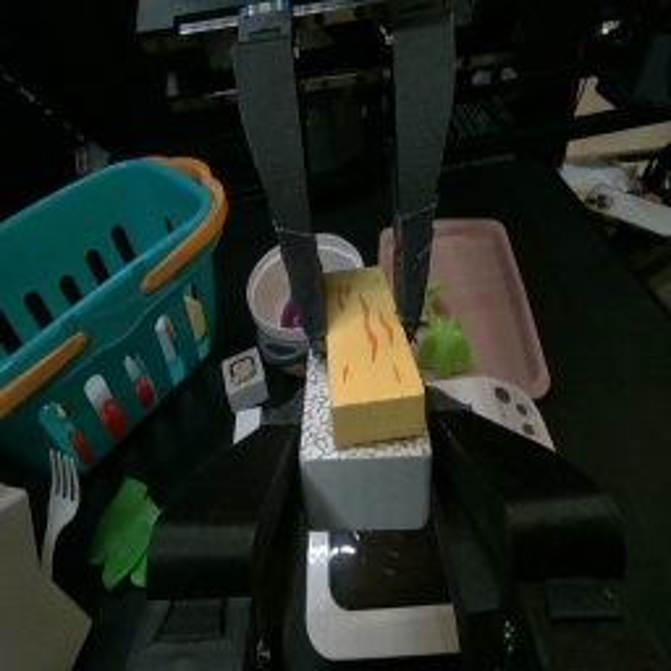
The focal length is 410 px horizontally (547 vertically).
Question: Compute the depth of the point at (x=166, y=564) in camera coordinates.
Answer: 7.1 cm

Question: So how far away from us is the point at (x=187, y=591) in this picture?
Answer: 7.1 cm

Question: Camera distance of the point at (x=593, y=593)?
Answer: 6.8 cm

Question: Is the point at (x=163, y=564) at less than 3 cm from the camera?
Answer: nope

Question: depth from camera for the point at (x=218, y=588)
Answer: 7.1 cm

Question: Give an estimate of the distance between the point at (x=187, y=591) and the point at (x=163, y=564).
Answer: 0.5 cm

